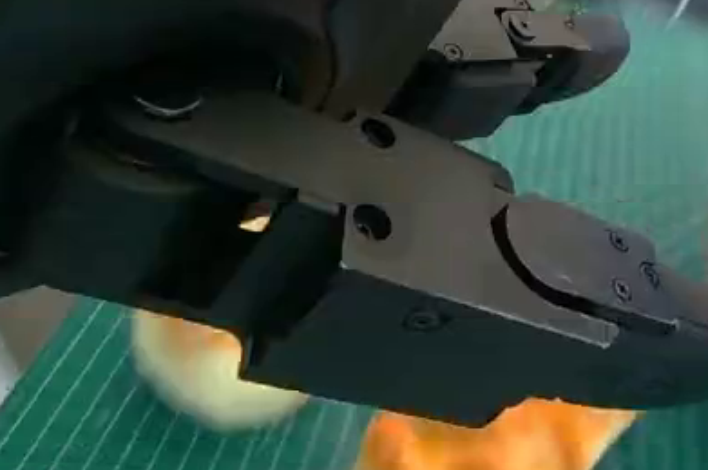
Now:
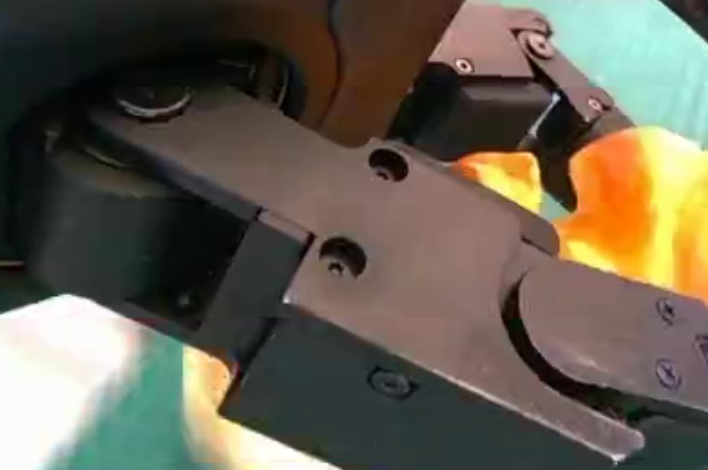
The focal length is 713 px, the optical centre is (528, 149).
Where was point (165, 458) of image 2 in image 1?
[138, 382]
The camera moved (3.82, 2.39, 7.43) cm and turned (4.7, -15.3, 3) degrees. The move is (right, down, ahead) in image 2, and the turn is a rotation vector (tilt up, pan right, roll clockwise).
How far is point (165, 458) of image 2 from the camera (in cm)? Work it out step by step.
In image 1: (138, 382)
Lens distortion: small
With the camera's turn undone = (138, 382) rotated by (-4.7, 15.3, -3) degrees = (364, 436)
Shift in x = 364 - 165 = 199 px
Pixels from centre = 364 - 528 = -164 px
Depth = (focal length × move right - pixels from centre × move ahead) / shift = (713 × 3.82 - (-164) × 7.43) / 199 = (2723.66 - (-1218.52)) / 199 = 3942.18 / 199 = 19.8 cm
